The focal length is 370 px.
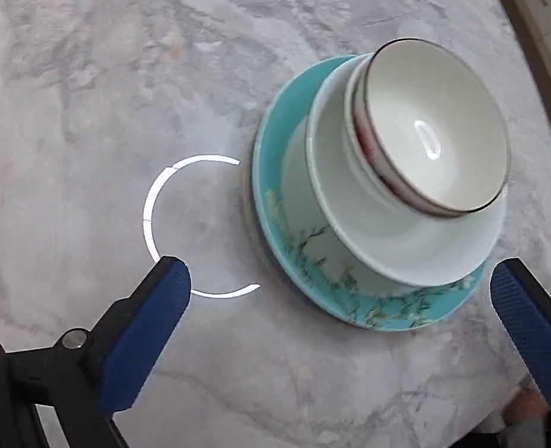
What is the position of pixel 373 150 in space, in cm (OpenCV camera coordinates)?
(5.0, -3.7, 17.9)

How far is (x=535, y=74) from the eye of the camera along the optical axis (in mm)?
1780

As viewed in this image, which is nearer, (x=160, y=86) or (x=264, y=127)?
(x=264, y=127)

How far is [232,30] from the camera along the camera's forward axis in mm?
282

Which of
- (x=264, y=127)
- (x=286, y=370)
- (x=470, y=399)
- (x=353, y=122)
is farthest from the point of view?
(x=470, y=399)

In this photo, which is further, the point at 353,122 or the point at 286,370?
the point at 286,370

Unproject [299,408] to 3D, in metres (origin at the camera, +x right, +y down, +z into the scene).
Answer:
(0.012, 0.135, 0.242)

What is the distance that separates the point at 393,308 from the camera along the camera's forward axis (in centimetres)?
24.2

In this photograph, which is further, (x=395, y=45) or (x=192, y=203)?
(x=192, y=203)

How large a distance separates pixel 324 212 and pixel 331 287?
6.7 cm

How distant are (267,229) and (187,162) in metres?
0.084

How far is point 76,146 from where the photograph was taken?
0.751 feet

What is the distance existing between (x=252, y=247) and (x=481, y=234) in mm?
158

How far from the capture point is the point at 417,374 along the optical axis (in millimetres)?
274

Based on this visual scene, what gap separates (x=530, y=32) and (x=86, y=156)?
2931 mm

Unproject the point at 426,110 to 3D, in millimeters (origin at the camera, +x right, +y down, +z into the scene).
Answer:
(92, -68, 202)

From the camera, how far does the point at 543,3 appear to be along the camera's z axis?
1.767 metres

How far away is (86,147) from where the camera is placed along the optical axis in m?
0.232

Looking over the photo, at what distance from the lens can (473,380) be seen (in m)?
0.289

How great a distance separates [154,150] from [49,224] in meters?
0.093

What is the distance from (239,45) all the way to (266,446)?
0.314 meters

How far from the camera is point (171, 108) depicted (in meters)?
0.256

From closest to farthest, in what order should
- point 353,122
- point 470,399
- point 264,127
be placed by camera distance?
1. point 353,122
2. point 264,127
3. point 470,399
